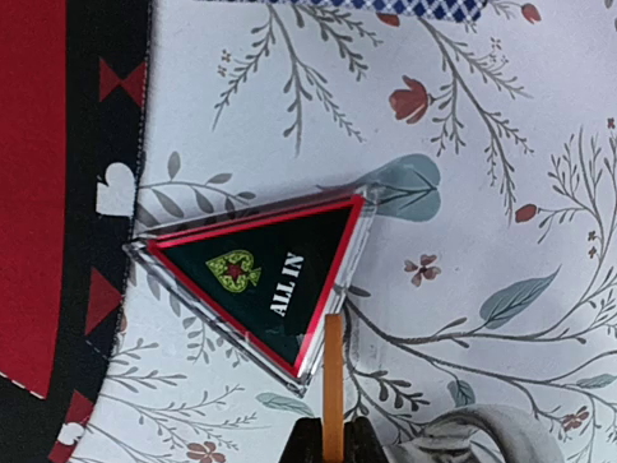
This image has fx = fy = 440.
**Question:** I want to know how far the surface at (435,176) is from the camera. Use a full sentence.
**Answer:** From where the picture was taken, the surface at (435,176) is about 4.6 inches away.

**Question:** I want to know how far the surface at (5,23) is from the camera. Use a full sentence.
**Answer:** From where the picture was taken, the surface at (5,23) is about 3.4 inches away.

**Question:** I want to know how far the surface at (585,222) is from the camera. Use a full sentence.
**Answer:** From where the picture was taken, the surface at (585,222) is about 5.0 inches away.

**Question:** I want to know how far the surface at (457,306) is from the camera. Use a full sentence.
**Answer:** From where the picture was taken, the surface at (457,306) is about 5.2 inches away.

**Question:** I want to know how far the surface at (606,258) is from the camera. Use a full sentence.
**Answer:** From where the picture was taken, the surface at (606,258) is about 5.3 inches away.

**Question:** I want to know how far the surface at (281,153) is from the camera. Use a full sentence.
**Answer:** From where the picture was taken, the surface at (281,153) is about 4.3 inches away.

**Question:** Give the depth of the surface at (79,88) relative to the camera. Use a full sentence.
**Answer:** The surface at (79,88) is at a depth of 3.8 inches.

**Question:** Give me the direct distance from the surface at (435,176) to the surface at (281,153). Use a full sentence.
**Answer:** As the crow flies, the surface at (435,176) to the surface at (281,153) is 1.7 inches.

